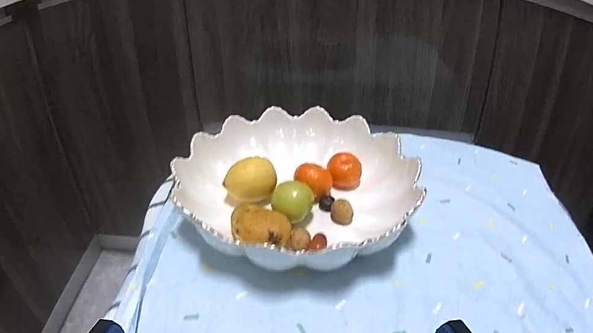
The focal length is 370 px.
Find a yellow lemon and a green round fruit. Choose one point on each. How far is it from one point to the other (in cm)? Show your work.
Yellow lemon: pixel (249, 180), depth ≈ 41.9 cm
Green round fruit: pixel (292, 200), depth ≈ 39.6 cm
Offset in the image plane ≈ 5.3 cm
Depth offset = 41.9 − 39.6 = 2.3 cm
Total distance = √(offset in the image plane² + depth offset²) = √(5.3² + 2.3²) = 5.8 cm
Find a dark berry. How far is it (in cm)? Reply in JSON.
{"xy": [326, 202], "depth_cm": 43.5}
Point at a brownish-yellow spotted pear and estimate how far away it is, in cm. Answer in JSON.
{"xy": [260, 225], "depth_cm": 37.0}
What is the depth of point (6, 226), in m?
0.626
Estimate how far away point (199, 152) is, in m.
0.456
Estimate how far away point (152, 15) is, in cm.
60.2
